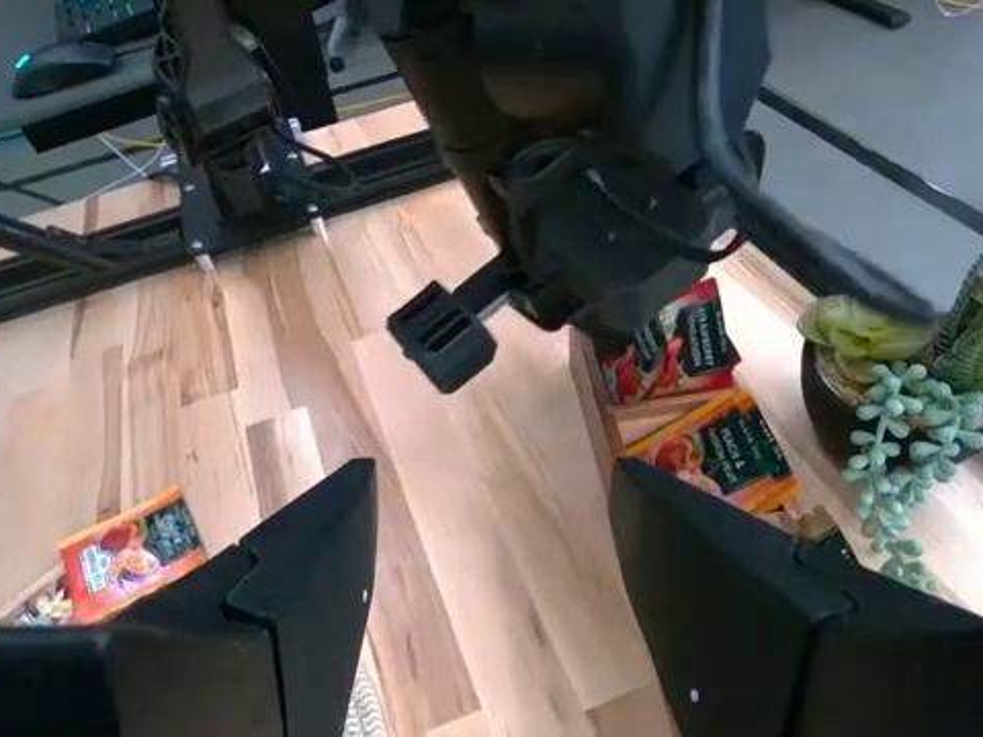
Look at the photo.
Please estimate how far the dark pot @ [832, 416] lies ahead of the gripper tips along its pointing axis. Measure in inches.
Approximately 9 in.
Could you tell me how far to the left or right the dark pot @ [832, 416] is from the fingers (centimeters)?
Right by 19 cm.
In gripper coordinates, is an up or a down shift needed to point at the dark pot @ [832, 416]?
Down.
